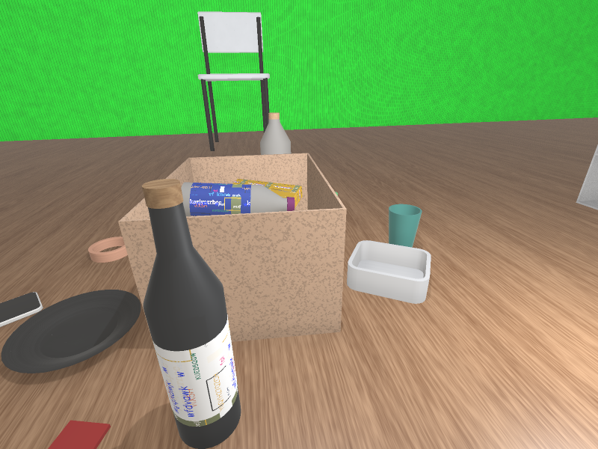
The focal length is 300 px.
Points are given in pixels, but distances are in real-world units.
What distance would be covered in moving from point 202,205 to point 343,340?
12.39 inches

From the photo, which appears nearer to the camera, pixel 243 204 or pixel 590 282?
pixel 243 204

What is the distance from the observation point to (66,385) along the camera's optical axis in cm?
42.5

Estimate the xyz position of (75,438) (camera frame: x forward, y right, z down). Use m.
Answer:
(0.354, -0.260, 0.249)

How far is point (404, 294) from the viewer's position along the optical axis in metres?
0.570

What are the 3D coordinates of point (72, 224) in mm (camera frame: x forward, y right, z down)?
(945, -706, -1)

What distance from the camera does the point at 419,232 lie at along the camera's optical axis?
0.846m

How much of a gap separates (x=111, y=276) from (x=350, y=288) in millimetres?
523

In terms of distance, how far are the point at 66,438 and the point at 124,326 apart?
0.175 m

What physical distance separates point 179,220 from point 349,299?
406mm

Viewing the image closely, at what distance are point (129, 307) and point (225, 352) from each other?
330mm

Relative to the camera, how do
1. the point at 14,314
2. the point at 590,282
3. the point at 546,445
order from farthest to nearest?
the point at 590,282 > the point at 14,314 > the point at 546,445

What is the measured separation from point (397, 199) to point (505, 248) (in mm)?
403

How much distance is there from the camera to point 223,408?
1.106 ft

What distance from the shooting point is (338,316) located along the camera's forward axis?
0.493 meters

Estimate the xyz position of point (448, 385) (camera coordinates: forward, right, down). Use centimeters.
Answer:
(41.4, 20.4, 21.9)

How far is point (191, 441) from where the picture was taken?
0.342m

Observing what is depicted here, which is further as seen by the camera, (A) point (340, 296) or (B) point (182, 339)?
(A) point (340, 296)

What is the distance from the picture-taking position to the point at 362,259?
709 millimetres

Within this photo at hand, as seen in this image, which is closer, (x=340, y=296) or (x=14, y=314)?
(x=340, y=296)

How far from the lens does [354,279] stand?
60.1cm

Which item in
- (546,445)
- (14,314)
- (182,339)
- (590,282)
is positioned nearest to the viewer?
(182,339)

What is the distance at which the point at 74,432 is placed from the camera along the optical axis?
1.185 feet
